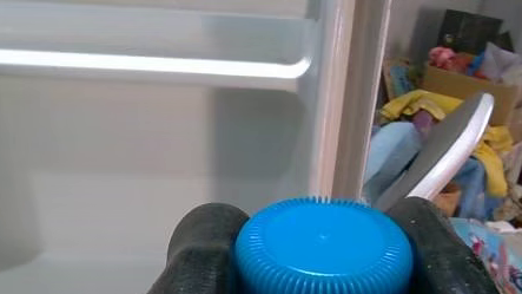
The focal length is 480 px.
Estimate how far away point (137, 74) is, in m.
0.318
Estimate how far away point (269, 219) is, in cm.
8.2
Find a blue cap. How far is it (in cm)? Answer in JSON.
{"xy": [325, 266], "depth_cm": 7.2}
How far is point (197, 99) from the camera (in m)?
0.381
